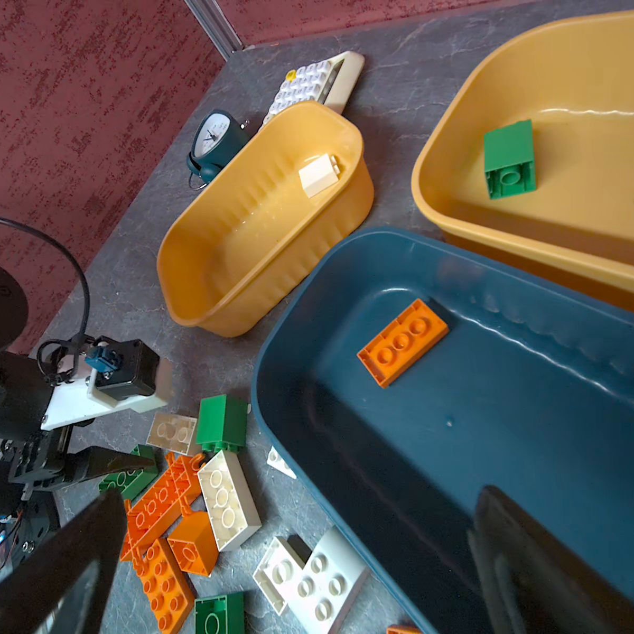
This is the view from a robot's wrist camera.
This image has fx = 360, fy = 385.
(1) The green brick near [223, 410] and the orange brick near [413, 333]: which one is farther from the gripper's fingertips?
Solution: the green brick
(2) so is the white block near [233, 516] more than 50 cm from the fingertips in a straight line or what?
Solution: no
